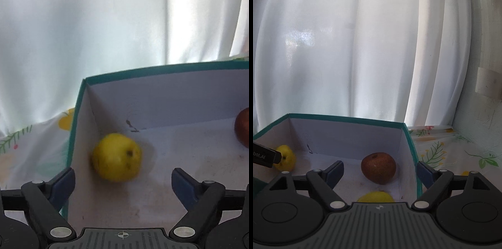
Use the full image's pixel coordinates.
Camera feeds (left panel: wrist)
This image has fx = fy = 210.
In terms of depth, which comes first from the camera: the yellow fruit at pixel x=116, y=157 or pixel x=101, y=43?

The yellow fruit at pixel x=116, y=157.

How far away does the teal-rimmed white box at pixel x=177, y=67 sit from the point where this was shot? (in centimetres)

Approximately 25.5 cm.

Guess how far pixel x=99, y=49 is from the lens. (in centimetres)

Approximately 32.1 cm.

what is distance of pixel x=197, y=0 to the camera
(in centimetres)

Approximately 30.8 cm.

